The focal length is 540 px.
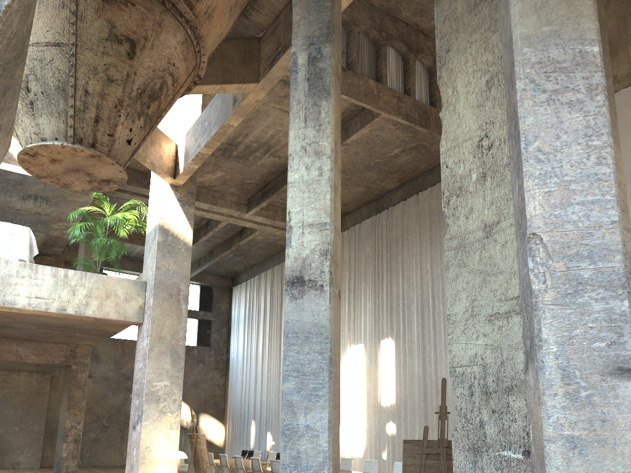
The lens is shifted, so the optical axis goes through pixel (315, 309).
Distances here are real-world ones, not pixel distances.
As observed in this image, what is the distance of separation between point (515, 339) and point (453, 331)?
1.49ft

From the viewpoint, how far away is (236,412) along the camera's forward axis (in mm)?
25092

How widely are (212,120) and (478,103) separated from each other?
5.30m

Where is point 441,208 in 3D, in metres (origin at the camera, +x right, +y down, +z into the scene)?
(3.60, -2.89, 15.48)

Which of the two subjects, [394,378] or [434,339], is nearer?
[434,339]

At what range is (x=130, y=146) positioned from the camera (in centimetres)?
448

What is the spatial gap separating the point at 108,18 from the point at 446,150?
8.76 ft

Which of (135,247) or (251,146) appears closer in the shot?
(251,146)

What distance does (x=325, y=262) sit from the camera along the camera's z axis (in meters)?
3.55

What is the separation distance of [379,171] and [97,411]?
1602cm

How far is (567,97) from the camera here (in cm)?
209

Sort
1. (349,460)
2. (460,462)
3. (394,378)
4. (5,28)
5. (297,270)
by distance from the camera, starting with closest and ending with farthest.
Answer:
(5,28), (460,462), (297,270), (349,460), (394,378)

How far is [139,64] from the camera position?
13.9 feet

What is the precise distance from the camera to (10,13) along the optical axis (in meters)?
1.50

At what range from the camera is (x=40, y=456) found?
2187 cm

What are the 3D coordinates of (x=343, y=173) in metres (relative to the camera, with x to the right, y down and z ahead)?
(0.86, -4.18, 16.68)

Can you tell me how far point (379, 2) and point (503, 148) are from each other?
457 inches

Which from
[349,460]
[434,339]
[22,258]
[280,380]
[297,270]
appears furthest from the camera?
[280,380]

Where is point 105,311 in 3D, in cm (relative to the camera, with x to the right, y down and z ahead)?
(-337, 3, 867)

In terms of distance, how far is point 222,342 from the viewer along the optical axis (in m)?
27.4

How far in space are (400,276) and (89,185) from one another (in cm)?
1272

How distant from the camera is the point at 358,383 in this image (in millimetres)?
17704
